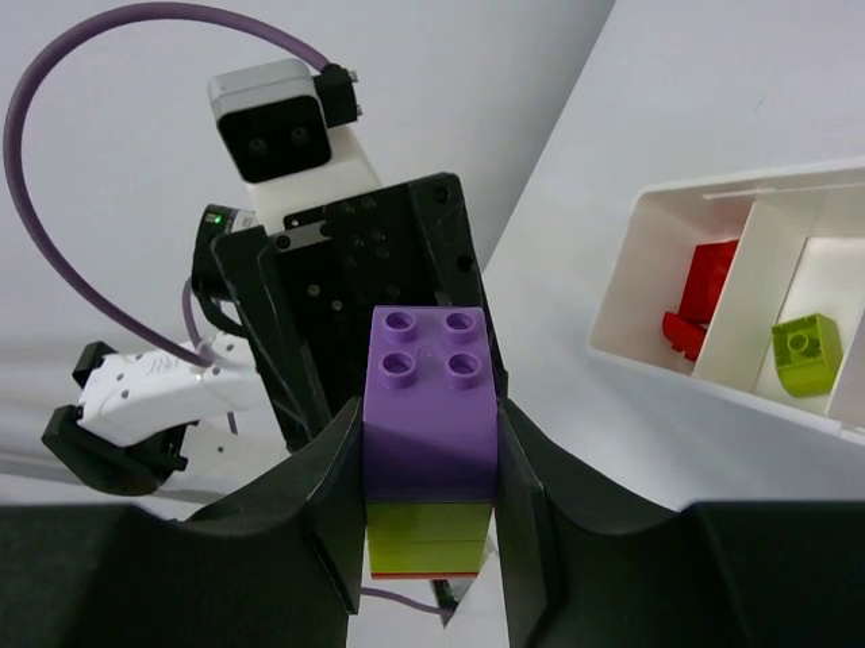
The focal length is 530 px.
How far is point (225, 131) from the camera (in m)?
0.209
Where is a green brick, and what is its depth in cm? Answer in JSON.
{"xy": [807, 354], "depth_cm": 33.7}
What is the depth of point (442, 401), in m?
0.124
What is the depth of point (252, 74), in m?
0.210
